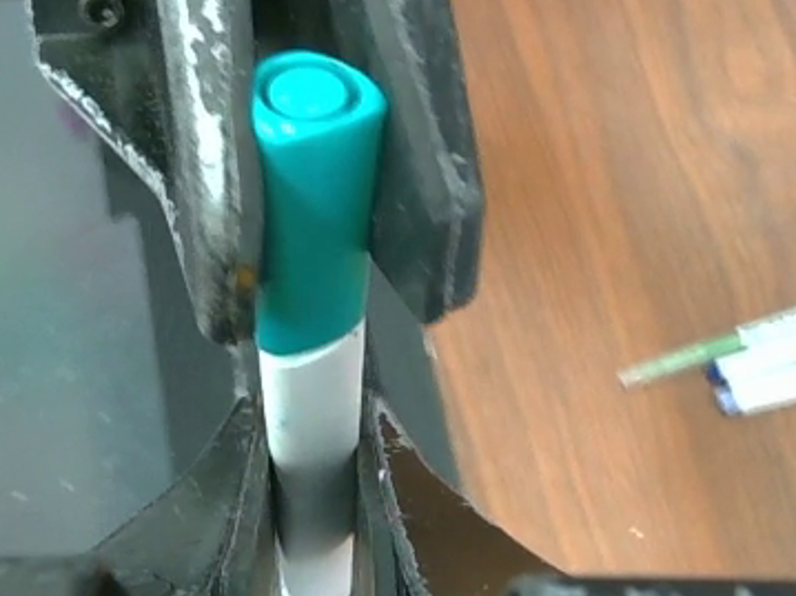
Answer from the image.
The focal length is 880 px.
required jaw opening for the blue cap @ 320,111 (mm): 11
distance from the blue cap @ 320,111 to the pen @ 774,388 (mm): 343
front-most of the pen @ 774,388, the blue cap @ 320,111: blue cap
